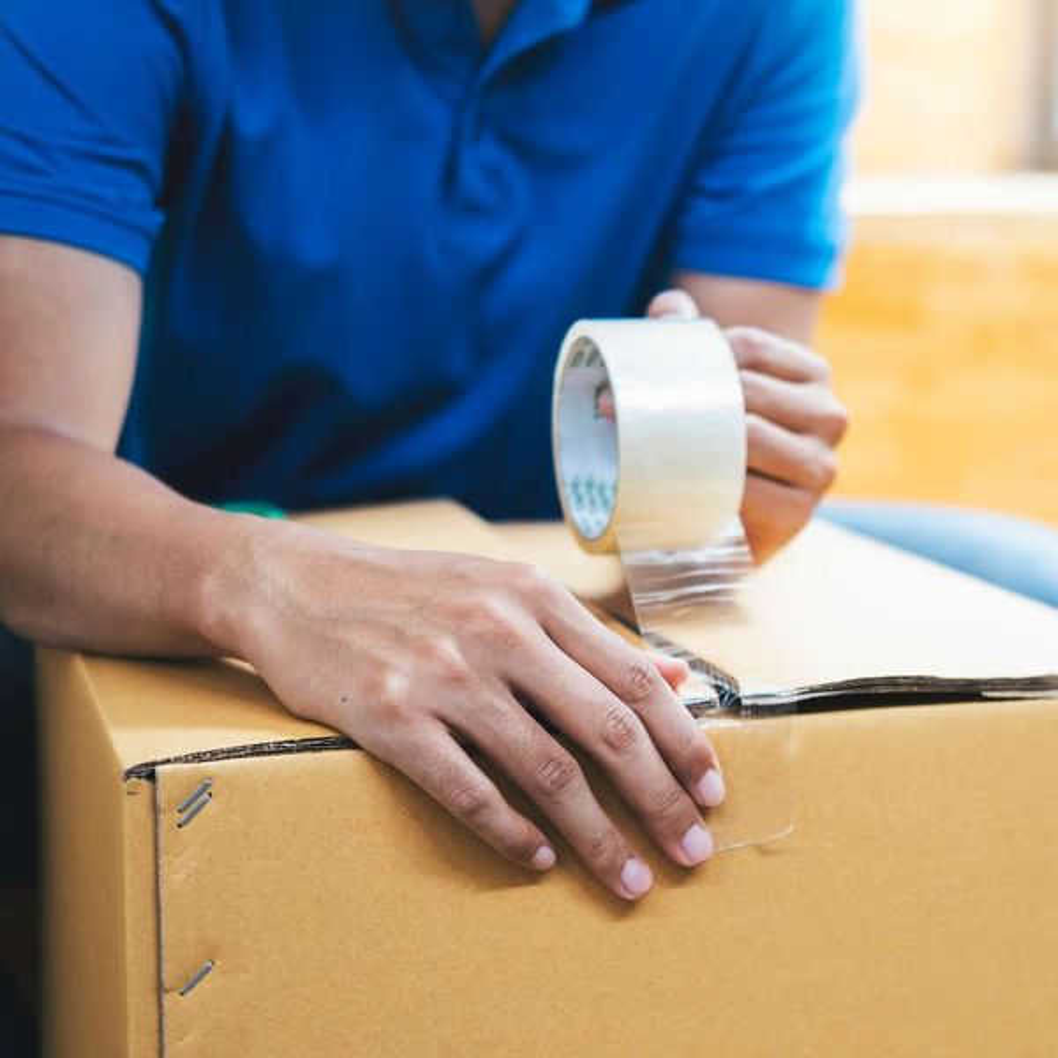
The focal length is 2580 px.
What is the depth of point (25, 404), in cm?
93.5
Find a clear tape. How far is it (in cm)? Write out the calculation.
Pixel: (676, 526)
Edges: (618, 325), (766, 838)
Apparent size = √((766 - 618)² + (838 - 325)²) = 534 px
Actual size ≈ 18.5 cm
Distance = focal length × actual size / apparent size = 2580 × 18.5 / 534 = 89.4 cm
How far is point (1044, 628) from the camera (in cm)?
89.0
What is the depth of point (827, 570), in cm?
98.6
